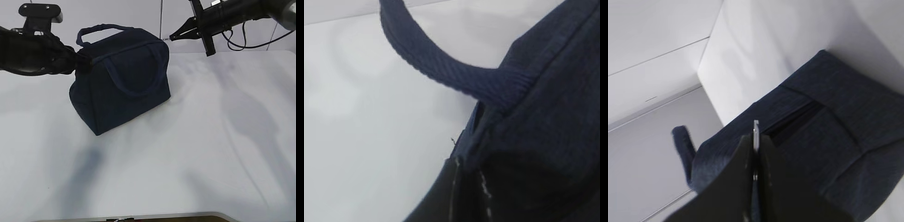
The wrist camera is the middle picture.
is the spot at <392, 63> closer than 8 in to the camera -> no
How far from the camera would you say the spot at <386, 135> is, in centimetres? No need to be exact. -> 31 cm
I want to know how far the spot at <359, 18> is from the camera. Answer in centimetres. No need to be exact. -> 41 cm
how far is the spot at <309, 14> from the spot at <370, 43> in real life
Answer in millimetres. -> 97 mm
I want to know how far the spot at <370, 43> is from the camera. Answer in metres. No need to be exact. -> 0.38 m
